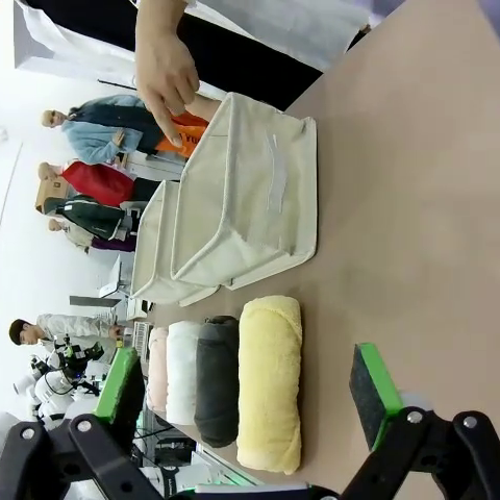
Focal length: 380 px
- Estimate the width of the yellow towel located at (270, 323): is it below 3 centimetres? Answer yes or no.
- No
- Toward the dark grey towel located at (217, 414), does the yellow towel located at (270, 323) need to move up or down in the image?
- Down
